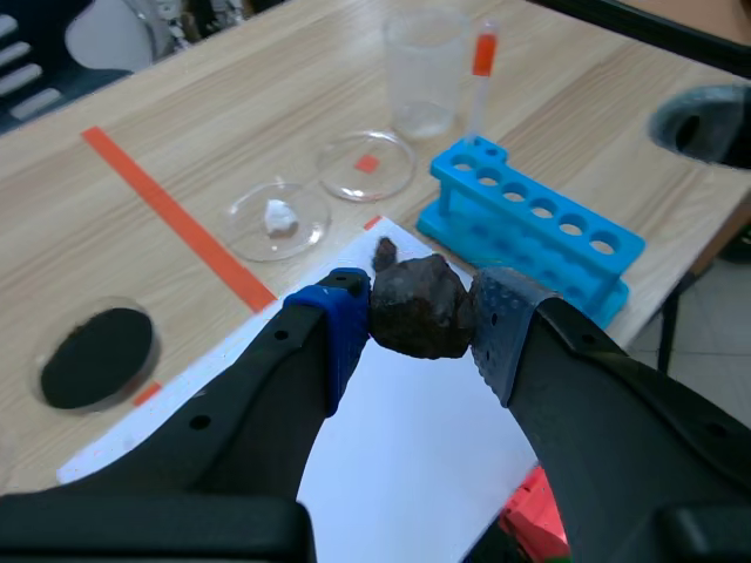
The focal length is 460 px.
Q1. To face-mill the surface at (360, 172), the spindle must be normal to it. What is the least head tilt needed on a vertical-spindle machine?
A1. roughly 1 deg

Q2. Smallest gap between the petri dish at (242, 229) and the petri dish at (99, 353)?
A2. roughly 3.2 inches

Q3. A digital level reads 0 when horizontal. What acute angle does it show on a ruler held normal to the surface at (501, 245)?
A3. roughly 83 deg

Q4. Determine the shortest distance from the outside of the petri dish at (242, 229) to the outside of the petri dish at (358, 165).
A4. roughly 0.5 inches

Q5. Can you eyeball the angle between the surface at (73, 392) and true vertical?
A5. roughly 88 deg

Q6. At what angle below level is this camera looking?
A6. roughly 54 deg

